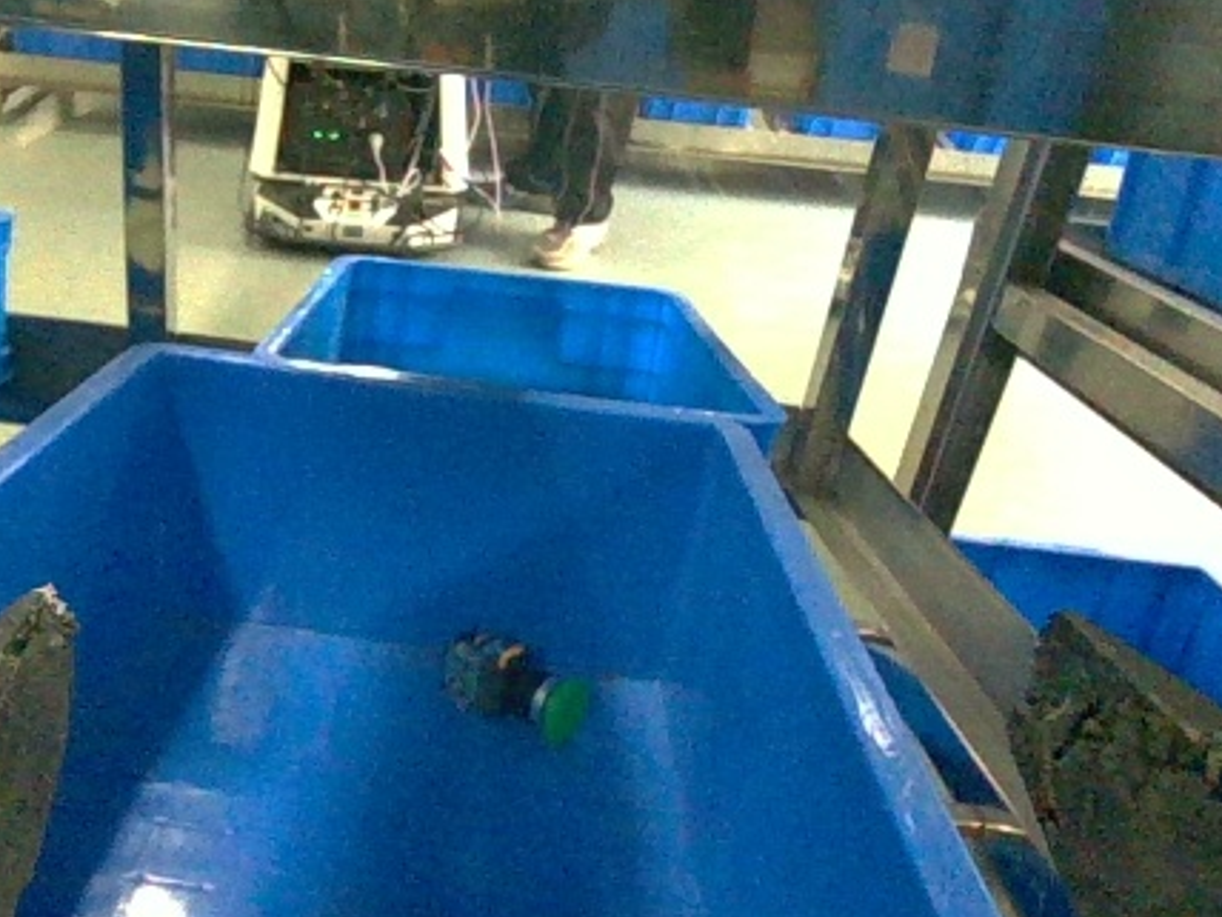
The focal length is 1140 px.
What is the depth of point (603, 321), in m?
1.09
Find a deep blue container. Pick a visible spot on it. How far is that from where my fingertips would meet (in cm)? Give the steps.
Where the fingertips would meet: at (544, 629), depth ≈ 10.1 cm
Deep blue container: at (612, 341), depth ≈ 110.1 cm
Ahead = object depth − fingertip depth = 110.1 − 10.1 = 100.0 cm
Right of the fingertips ≈ 15.4 cm
Down from the fingertips ≈ -5.3 cm
Straight-line distance = √(ahead² + right² + down²) = √(100.0² + 15.4² + (-5.3)²) = 101.3 cm
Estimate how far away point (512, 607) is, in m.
0.68
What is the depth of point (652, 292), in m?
1.09
